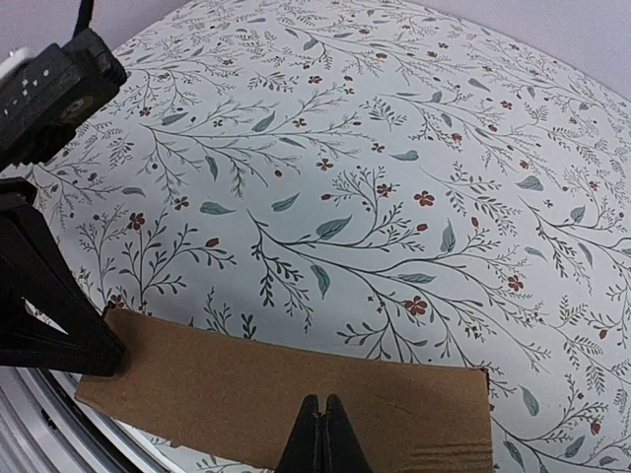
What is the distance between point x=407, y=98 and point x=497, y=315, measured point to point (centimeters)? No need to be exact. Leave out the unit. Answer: 25
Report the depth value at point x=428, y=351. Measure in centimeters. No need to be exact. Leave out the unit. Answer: 21
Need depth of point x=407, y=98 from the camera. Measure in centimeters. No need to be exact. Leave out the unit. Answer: 35
